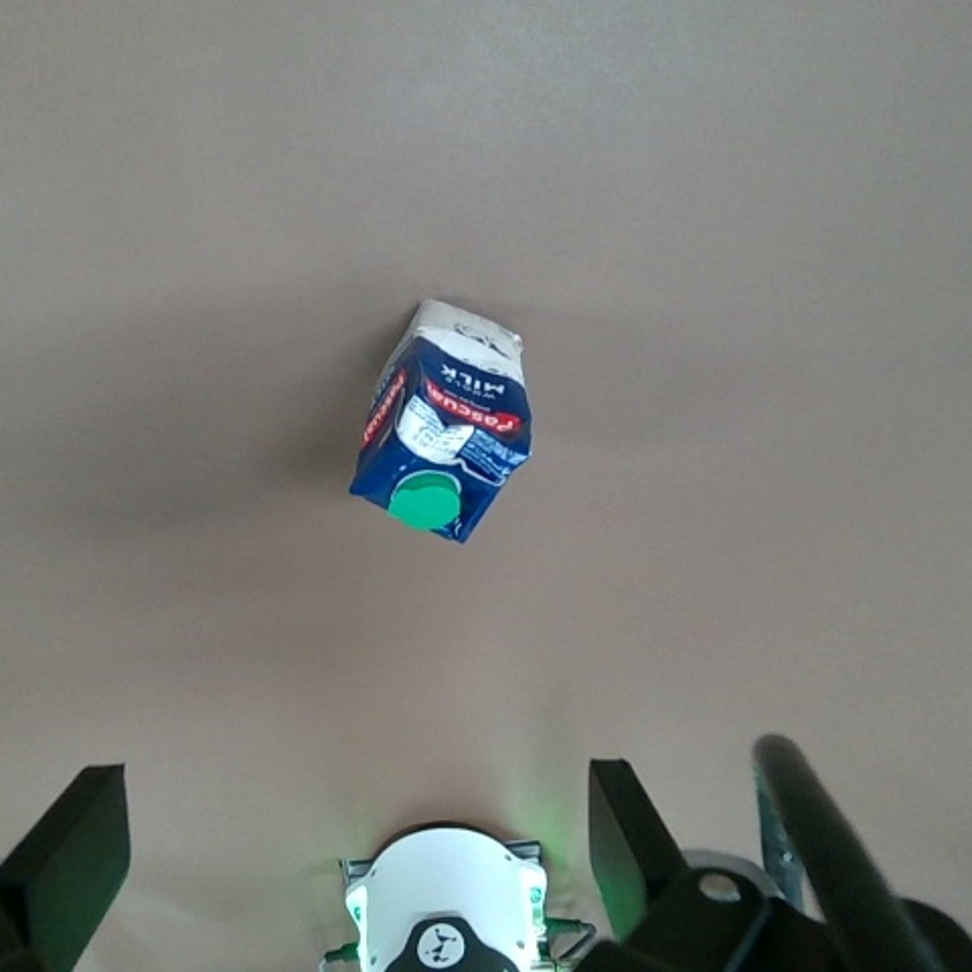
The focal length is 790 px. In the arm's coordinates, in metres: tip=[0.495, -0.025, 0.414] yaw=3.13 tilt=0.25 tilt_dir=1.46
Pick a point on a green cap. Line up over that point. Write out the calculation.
Green cap: at (426, 497)
Going straight down, the gripper lands at: (392, 449)
Gap right in the image ≈ 0.016 m
Gap up in the image ≈ -0.024 m
Image right, in the arm's axes = (cos(yaw), sin(yaw)) = (cos(3.13), sin(3.13)) = (-1.000, 0.012)
Image up, in the arm's axes = (-sin(yaw), cos(yaw)) = (-0.012, -1.000)
Move = gap right * image right + gap up * image up = 0.016 * (-1.000, 0.012) + (-0.024) * (-0.012, -1.000) = (-0.016, 0.024) m
Target = tip + move = (0.495, -0.025) + (-0.016, 0.024) = (0.479, -0.001) m
Distance to move = sqrt((-0.016)^2 + 0.024^2) = 0.029 m
Lined up to begin with (within 0.02 m)? 0.029 >= 0.02, so no
